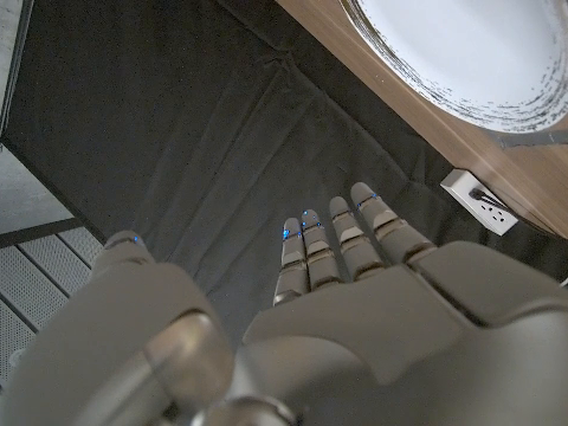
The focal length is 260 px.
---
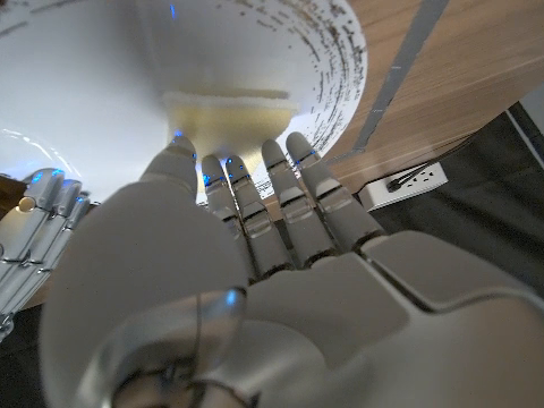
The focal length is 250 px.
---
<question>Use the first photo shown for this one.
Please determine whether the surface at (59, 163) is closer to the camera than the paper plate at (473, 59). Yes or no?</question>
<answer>no</answer>
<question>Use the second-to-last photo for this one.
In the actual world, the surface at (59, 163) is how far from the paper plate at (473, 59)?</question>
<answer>Close to 1.132 meters.</answer>
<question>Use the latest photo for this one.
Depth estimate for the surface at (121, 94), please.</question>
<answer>Looks like 0.123 meters.</answer>
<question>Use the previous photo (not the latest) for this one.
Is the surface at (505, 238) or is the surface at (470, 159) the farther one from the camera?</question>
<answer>The surface at (505, 238) is more distant.</answer>
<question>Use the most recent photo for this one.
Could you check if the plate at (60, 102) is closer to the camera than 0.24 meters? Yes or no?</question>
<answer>yes</answer>
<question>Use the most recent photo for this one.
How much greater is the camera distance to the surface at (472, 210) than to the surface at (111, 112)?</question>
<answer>About 0.436 meters further away.</answer>
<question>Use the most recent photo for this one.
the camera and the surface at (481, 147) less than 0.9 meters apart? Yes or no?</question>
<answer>yes</answer>
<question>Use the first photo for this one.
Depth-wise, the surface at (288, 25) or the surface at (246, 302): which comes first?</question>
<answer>That would be the surface at (288, 25).</answer>
